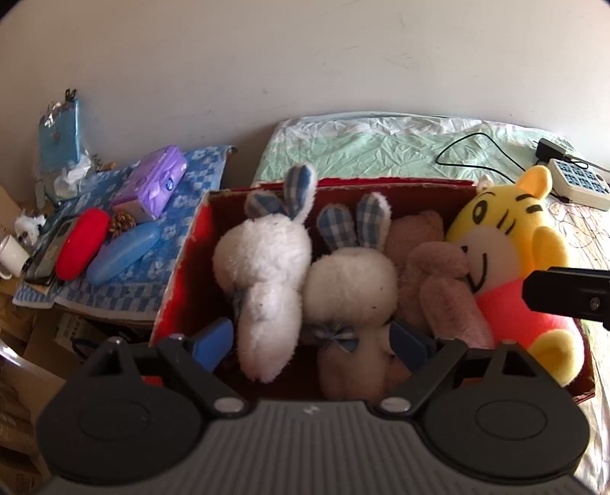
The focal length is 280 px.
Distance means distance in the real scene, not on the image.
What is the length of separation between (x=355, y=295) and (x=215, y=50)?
575 millimetres

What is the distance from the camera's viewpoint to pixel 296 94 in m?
0.54

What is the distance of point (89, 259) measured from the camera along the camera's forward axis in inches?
14.95

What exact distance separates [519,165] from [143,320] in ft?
2.20

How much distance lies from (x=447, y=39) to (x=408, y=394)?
61.7cm

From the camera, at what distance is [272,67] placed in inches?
19.20

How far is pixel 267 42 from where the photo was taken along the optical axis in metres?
0.44

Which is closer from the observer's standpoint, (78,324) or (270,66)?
(270,66)

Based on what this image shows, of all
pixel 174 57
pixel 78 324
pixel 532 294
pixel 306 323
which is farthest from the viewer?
pixel 78 324

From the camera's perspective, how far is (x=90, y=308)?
34.2 cm

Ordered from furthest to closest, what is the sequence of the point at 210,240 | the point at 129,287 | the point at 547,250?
the point at 129,287, the point at 210,240, the point at 547,250

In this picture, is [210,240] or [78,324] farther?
[78,324]

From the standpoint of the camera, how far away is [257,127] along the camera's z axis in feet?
1.97

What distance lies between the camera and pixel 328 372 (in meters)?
0.20

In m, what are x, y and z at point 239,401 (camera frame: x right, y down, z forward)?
(-0.018, 0.036, 0.061)

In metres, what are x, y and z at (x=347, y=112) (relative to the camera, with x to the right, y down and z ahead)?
(0.071, -0.306, 0.557)

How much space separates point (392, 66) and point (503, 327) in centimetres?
53.3

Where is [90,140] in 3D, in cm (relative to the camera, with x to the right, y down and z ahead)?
(-66.6, -33.9, 59.9)

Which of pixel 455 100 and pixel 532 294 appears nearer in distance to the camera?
pixel 532 294

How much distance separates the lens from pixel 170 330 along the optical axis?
0.17 metres

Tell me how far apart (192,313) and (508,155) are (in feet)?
1.88

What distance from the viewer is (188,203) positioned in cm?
45.5

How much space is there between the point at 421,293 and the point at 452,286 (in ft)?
0.07
